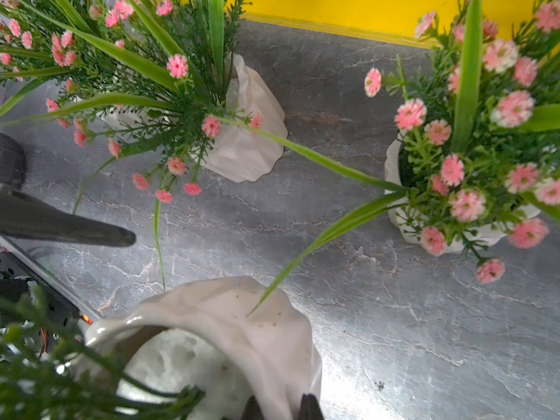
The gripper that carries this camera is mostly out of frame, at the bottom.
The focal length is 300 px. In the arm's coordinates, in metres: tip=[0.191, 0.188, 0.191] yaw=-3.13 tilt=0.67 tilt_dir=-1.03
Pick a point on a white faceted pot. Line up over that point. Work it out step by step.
White faceted pot: pixel (243, 155)
Going straight down, the gripper lands at: (355, 330)
Offset right in the picture ≈ -0.086 m
Offset up in the picture ≈ 0.141 m
Picture right, in the arm's axes = (cos(yaw), sin(yaw)) = (cos(-3.13), sin(-3.13)) = (-1.000, -0.012)
Picture up, in the arm's axes = (-sin(yaw), cos(yaw)) = (0.012, -1.000)
Move = offset right · picture right + offset up · picture up = -0.086 · (-1.000, -0.012) + 0.141 · (0.012, -1.000) = (0.088, -0.140) m
Target = tip + move = (0.191, 0.188) + (0.088, -0.140) = (0.279, 0.048) m
Distance to move = √(0.088² + (-0.140)²) = 0.165 m
Already lined up (within 0.02 m)? 0.165 ≥ 0.02, so no
